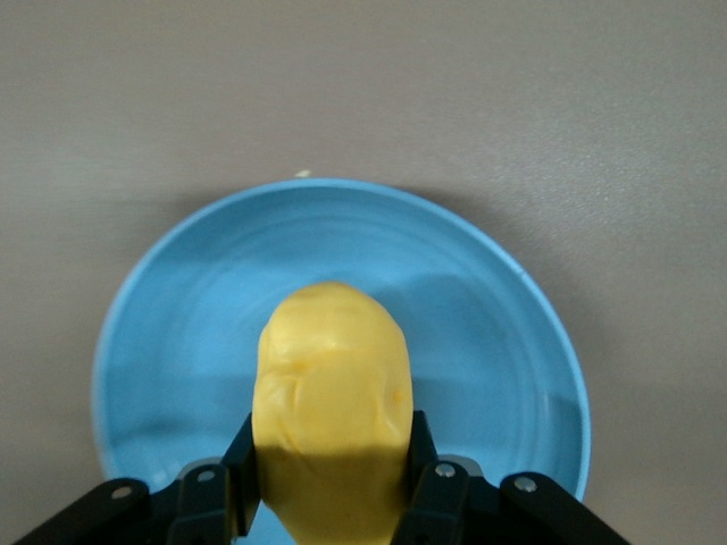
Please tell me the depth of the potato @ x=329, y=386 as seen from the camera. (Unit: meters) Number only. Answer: 0.126
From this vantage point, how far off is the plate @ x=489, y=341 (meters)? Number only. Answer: 0.173
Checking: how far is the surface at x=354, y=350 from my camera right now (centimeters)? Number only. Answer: 12.9
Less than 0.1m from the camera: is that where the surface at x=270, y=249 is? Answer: no
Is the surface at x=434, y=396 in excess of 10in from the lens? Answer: no
